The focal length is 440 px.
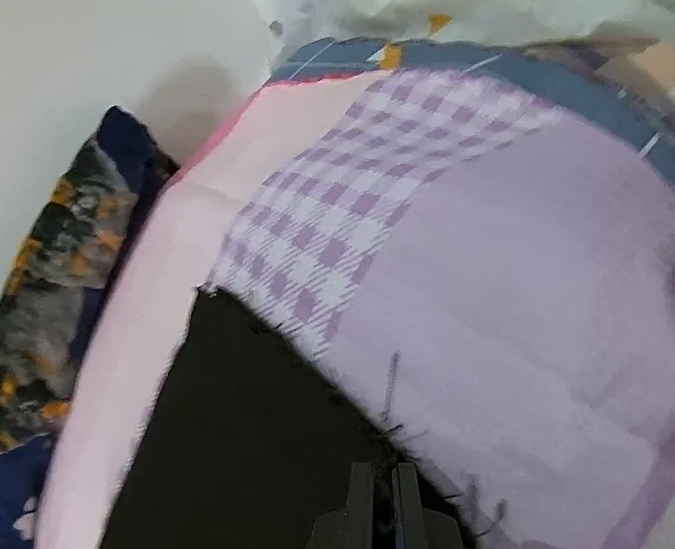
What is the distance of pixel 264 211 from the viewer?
0.806ft

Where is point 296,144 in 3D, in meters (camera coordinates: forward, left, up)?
(0.294, 0.029, 0.090)

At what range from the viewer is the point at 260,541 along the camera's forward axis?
13.2 centimetres

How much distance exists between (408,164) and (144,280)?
0.284 meters

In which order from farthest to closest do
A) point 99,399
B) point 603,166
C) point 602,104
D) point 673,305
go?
point 99,399, point 602,104, point 603,166, point 673,305

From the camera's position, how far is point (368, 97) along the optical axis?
0.283 metres

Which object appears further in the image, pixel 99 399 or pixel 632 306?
pixel 99 399

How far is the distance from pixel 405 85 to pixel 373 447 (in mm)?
229

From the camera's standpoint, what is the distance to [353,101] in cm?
29.3

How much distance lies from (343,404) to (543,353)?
6.6 centimetres

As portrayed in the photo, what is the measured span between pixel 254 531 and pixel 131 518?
120 mm

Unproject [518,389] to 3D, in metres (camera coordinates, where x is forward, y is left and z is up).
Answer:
(0.102, -0.046, -0.028)

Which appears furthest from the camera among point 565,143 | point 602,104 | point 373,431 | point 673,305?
point 602,104

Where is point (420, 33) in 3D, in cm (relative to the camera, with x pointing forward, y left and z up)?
(35.5, -6.7, 22.4)

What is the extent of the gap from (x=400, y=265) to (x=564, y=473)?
0.089 m

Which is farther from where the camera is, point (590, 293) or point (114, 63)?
point (114, 63)

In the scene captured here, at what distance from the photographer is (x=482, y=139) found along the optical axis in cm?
19.6

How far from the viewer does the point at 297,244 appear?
0.670 ft

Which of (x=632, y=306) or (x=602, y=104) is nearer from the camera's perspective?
(x=632, y=306)

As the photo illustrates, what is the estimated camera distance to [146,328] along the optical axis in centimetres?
32.1

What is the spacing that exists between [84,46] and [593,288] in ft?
2.068

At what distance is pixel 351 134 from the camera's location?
0.255 meters

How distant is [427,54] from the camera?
0.312 metres
